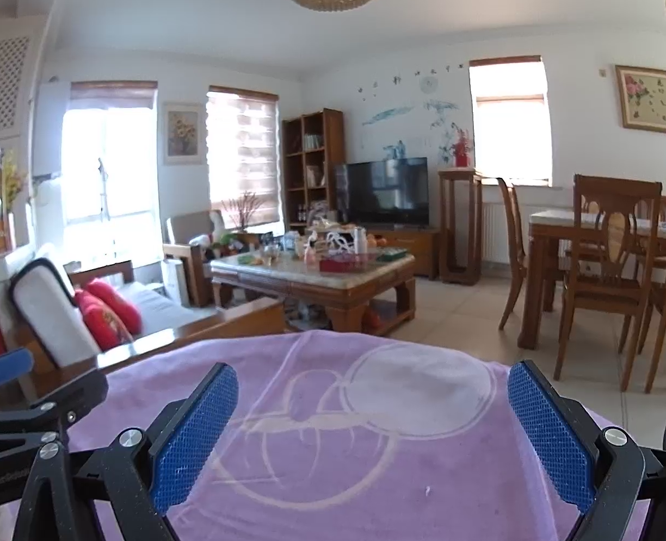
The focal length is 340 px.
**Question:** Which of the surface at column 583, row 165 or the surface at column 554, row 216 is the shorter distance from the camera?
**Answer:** The surface at column 554, row 216.

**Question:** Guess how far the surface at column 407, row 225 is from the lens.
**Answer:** About 3.49 meters.

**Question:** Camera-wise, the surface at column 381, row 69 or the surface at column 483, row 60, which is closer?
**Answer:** The surface at column 483, row 60.

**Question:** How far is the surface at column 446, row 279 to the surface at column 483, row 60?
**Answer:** About 2.40 meters.

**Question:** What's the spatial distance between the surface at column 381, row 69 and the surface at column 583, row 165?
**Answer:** About 2.60 meters.

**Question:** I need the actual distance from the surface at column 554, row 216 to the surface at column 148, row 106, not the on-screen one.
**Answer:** About 3.79 meters.

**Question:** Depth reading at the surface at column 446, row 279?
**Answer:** About 3.12 meters.

